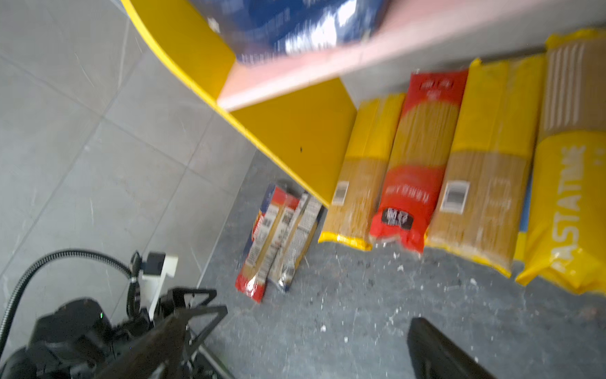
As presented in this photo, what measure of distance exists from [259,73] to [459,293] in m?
0.43

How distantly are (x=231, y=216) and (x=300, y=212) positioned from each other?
0.33 m

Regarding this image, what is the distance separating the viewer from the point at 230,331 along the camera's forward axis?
615 millimetres

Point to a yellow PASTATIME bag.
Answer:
(582,202)

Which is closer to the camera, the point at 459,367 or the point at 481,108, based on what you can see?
the point at 459,367

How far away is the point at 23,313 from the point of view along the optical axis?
20.98 inches

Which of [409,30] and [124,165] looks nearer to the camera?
[409,30]

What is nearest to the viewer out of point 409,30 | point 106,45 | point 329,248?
point 409,30

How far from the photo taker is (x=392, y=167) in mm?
344

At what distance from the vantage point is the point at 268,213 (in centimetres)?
64.2

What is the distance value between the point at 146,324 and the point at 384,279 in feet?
1.37

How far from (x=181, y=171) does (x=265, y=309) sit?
1.664ft

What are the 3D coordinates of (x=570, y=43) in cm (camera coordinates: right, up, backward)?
(32.1, 16.3, -29.0)

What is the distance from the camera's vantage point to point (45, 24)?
1.745 ft

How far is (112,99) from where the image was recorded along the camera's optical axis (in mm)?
632

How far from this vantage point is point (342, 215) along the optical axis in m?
0.36

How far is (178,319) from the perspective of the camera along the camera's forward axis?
91mm

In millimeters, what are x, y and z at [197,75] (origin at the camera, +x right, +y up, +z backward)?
(-96, 97, -212)
